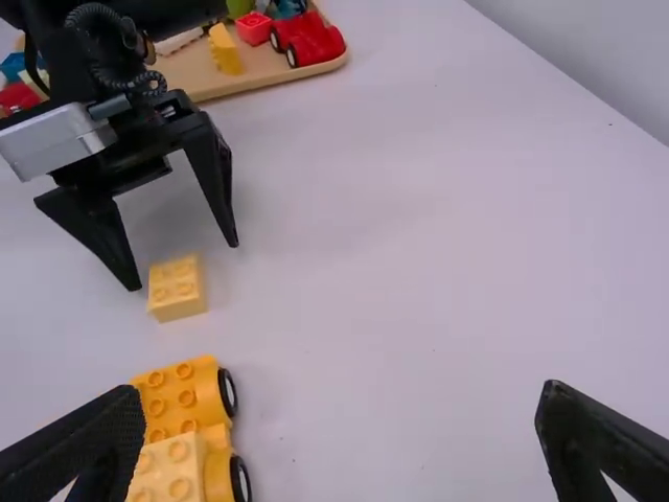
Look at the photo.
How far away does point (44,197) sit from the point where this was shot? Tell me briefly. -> Around 9.5 inches.
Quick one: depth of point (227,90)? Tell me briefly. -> Around 16.8 inches.
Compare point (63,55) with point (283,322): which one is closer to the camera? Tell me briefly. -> That would be point (63,55).
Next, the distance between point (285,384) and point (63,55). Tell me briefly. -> I'd say 8.2 inches.
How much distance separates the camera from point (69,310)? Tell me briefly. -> 11.2 inches from the camera.
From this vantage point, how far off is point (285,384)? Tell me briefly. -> I'd estimate 9.6 inches.
